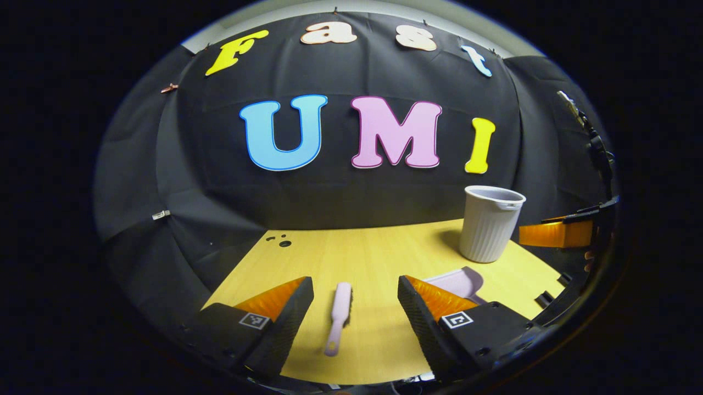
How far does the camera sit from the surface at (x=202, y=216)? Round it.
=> 71 cm
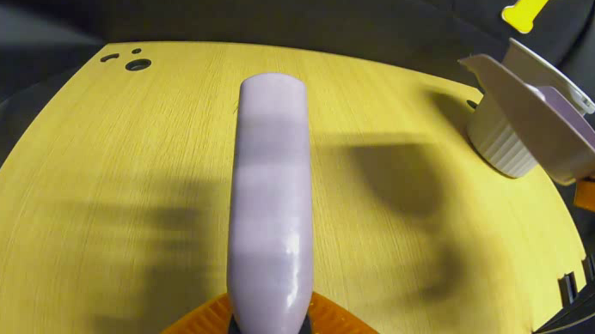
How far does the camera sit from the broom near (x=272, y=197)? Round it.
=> 11 cm
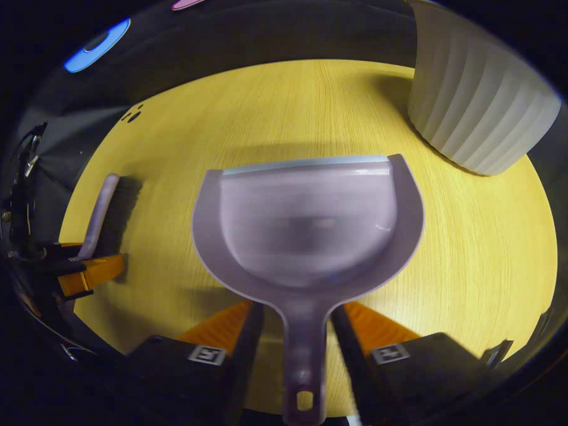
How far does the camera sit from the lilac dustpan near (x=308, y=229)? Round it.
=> 16 cm
